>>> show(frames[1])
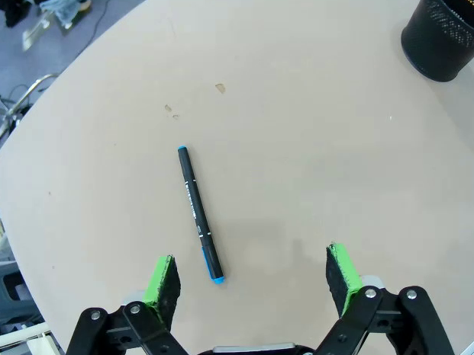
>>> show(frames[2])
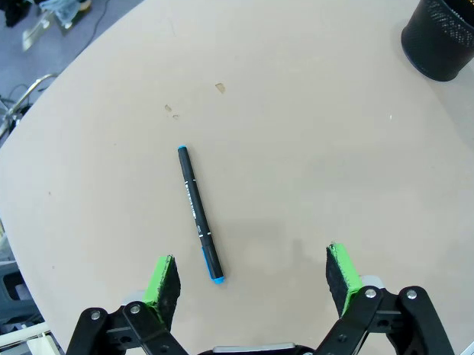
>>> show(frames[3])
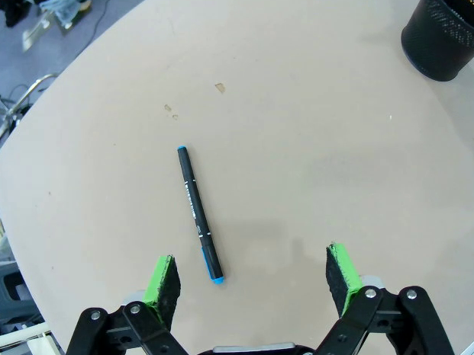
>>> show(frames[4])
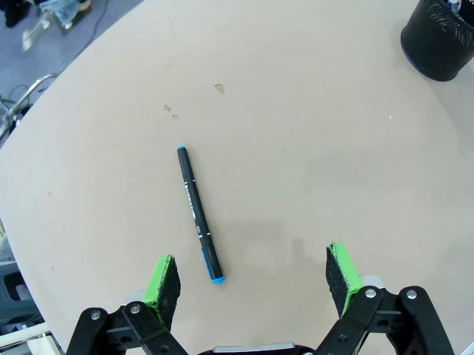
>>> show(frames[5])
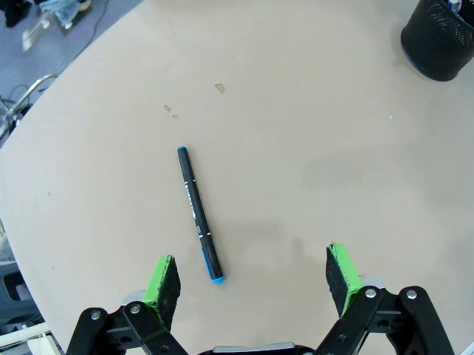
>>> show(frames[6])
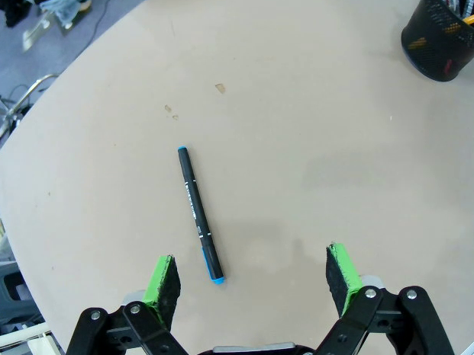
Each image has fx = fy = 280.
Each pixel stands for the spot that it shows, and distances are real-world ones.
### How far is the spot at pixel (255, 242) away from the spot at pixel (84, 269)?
Close to 19.7 centimetres.

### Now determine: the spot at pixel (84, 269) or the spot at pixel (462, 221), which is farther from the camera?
the spot at pixel (84, 269)

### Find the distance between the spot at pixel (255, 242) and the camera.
24.1 centimetres from the camera.

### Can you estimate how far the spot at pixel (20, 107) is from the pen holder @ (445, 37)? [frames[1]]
Around 193.0 centimetres.

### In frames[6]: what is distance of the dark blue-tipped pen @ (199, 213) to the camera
The depth is 24.4 centimetres.

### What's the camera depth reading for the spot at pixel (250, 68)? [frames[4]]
The camera is 26.2 centimetres from the spot at pixel (250, 68).

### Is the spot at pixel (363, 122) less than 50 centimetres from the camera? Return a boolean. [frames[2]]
True

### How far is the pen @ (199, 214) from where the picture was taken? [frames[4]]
That's 24.4 centimetres.

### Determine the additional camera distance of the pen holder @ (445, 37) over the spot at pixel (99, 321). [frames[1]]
I'd say 8.4 centimetres.

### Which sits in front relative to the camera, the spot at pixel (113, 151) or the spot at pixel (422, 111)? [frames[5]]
The spot at pixel (422, 111), by the look of it.

